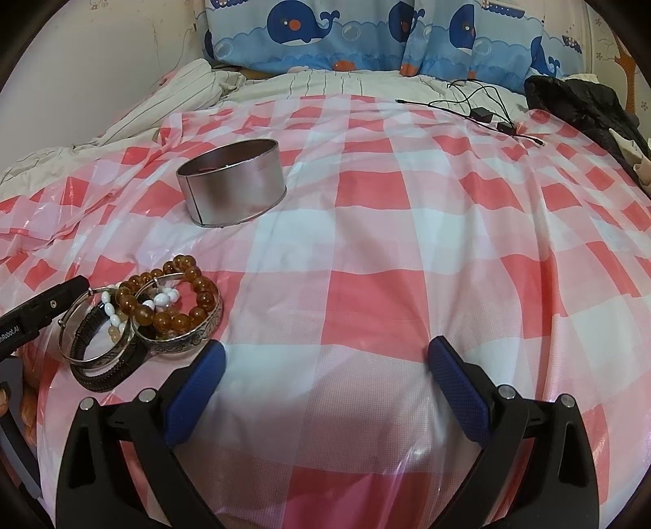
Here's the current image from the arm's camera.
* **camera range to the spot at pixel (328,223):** 17.4cm
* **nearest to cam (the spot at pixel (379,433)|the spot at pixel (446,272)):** The spot at pixel (379,433)
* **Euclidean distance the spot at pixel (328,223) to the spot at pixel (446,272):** 8.6cm
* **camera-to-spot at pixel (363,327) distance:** 12.0cm
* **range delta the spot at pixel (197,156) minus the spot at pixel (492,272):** 9.4cm
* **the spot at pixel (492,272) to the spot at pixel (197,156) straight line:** 27.7cm
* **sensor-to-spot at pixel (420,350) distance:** 10.8cm
